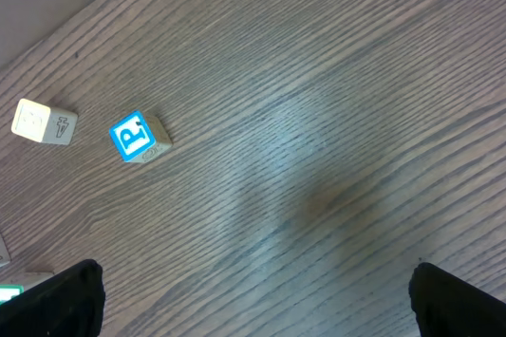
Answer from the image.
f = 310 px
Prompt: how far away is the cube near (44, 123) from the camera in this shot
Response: 24.4 cm

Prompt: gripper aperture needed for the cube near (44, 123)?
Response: 2.9 cm

